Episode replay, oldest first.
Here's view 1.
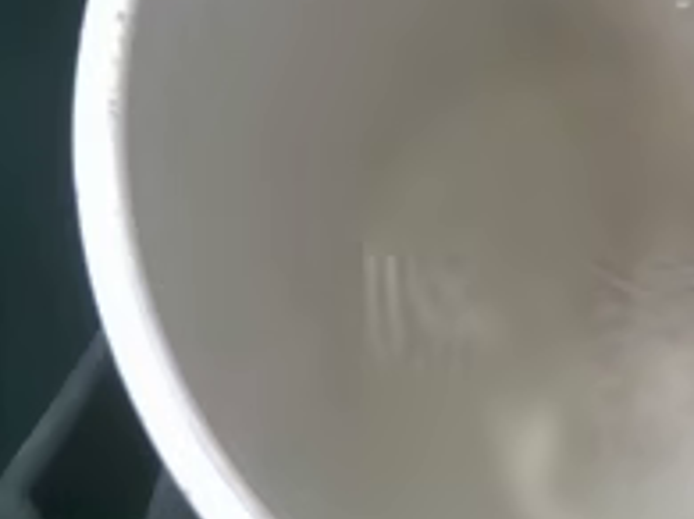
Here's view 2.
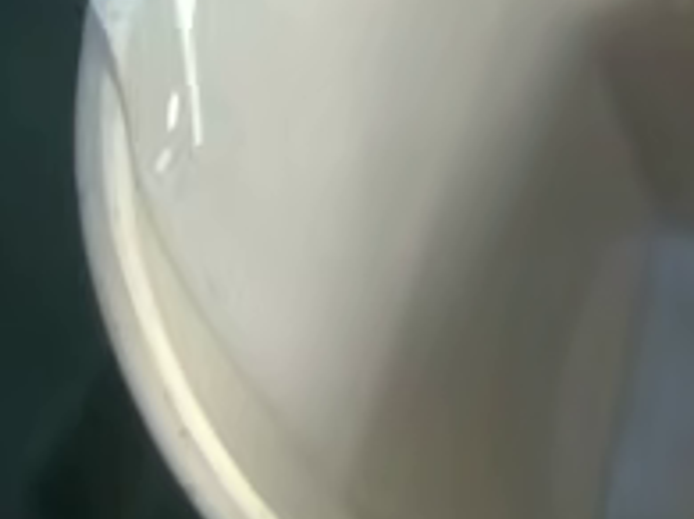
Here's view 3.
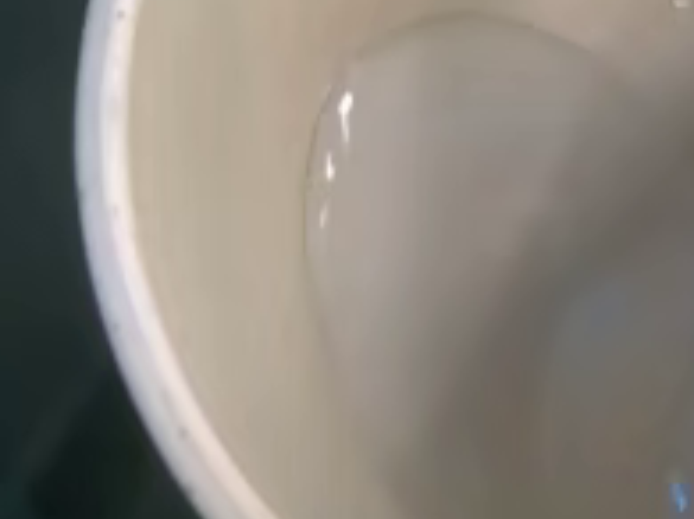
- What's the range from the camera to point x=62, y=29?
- ~0.241 meters
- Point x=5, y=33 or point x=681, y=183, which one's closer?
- Point x=681, y=183
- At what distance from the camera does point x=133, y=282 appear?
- ~0.065 meters
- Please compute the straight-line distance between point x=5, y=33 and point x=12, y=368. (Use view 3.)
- ~0.064 meters
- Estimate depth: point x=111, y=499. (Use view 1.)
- ~0.088 meters
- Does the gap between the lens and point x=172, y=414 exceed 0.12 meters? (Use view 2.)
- No
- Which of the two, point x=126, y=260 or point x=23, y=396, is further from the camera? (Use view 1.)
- Point x=23, y=396
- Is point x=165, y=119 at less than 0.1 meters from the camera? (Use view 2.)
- Yes
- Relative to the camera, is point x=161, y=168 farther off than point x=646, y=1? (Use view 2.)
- No
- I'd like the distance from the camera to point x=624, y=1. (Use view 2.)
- ~0.116 meters
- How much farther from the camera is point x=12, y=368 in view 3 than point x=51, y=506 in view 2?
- 0.157 meters
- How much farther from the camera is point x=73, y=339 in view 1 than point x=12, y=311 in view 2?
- 0.077 meters
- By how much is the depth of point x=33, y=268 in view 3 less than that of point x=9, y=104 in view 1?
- 0.119 meters
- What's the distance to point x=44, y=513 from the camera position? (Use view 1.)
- ~0.085 meters
